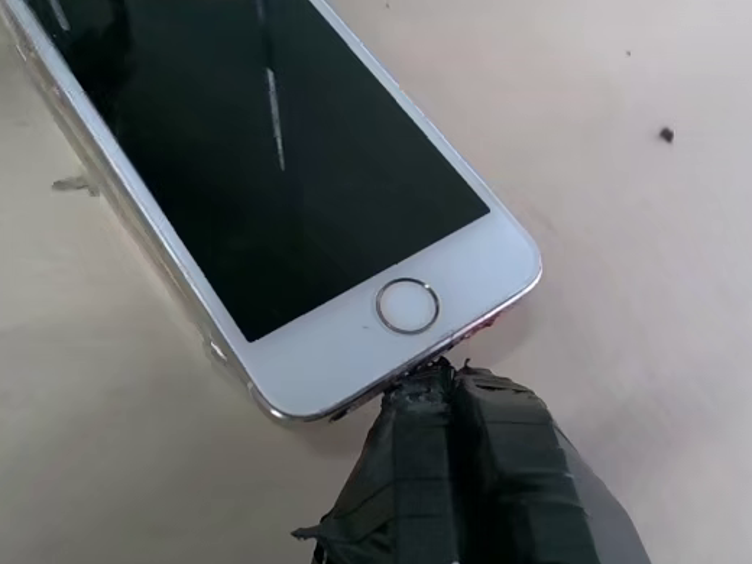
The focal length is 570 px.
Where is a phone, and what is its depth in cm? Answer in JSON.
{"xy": [333, 248], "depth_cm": 10.1}
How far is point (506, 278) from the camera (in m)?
0.11
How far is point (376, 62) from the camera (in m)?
0.12
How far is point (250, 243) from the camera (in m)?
0.10
